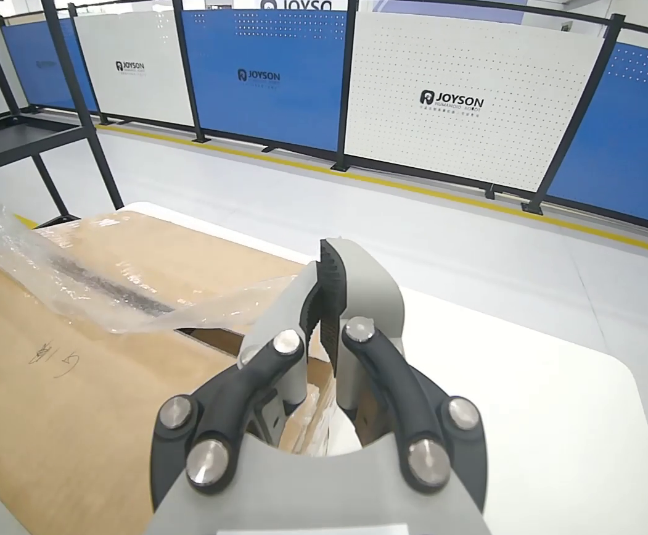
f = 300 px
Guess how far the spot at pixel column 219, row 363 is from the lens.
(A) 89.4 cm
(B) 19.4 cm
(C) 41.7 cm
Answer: (B) 19.4 cm
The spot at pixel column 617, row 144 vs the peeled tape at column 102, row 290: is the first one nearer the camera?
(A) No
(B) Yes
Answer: (A) No
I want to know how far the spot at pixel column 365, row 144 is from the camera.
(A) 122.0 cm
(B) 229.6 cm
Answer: (B) 229.6 cm
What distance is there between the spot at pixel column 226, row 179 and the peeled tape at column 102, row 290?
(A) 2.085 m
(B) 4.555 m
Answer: (A) 2.085 m
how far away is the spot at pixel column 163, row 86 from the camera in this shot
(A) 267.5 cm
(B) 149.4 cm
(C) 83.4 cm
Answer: (A) 267.5 cm
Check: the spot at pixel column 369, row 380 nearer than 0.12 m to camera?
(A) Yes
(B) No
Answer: (A) Yes
